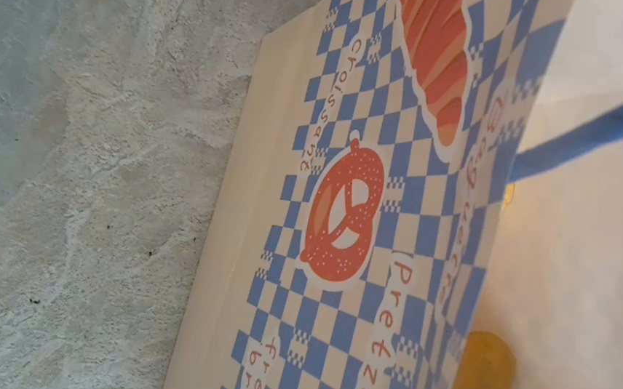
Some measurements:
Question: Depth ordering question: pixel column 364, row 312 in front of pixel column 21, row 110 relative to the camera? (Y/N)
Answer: Y

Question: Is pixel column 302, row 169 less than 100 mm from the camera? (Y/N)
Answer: N

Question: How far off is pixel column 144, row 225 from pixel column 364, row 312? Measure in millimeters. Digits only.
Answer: 198

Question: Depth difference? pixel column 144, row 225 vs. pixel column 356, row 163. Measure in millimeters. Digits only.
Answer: 140

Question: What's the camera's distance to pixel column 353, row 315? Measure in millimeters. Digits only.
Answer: 153

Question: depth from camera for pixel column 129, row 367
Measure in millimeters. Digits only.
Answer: 316

